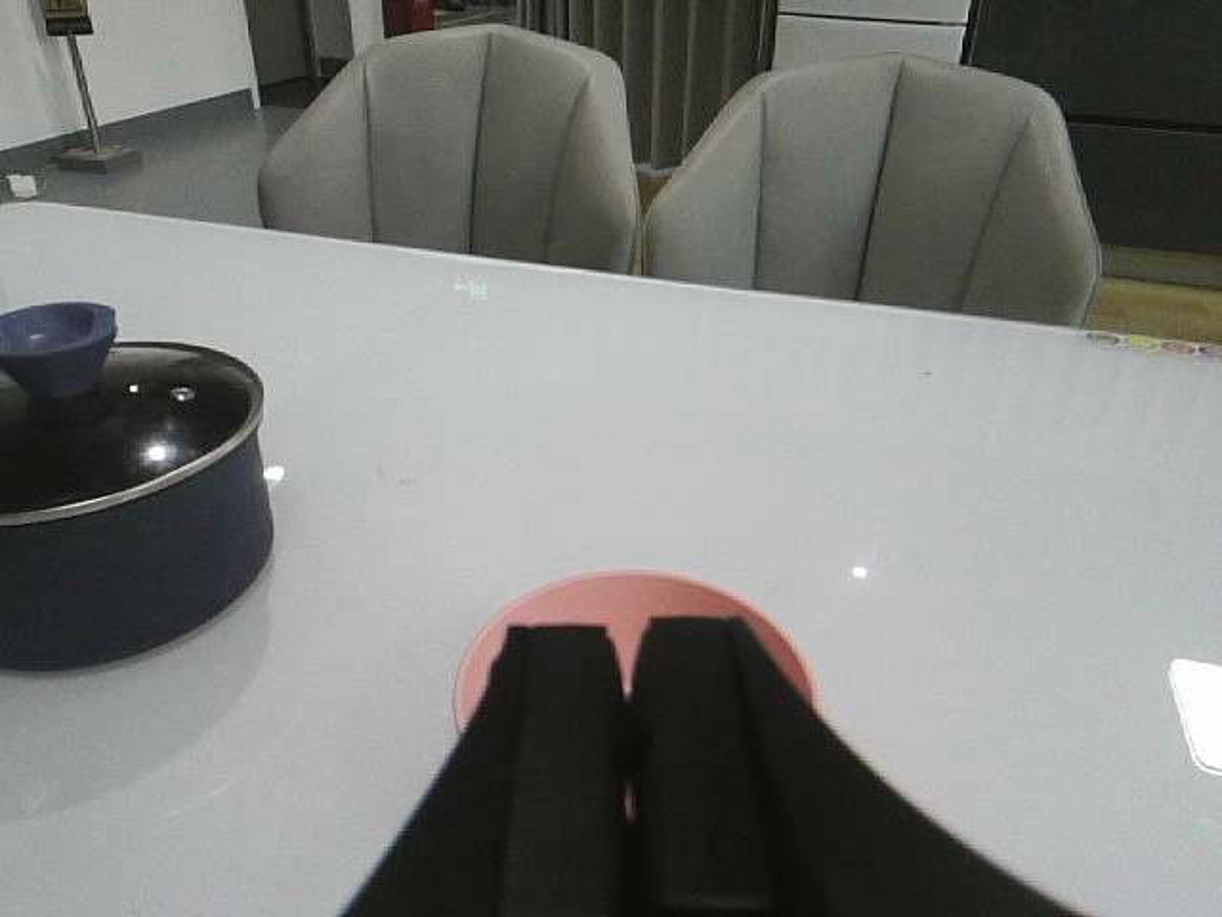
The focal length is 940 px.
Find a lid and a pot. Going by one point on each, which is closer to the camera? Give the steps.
Lid: at (167, 409), depth ≈ 44.8 cm
Pot: at (134, 491), depth ≈ 39.7 cm
Compare the depths: 39.7 < 44.8
Closer: pot
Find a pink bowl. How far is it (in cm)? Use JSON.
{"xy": [617, 600], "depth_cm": 40.6}
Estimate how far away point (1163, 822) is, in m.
0.374
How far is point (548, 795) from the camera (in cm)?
8.0
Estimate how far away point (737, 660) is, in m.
0.100
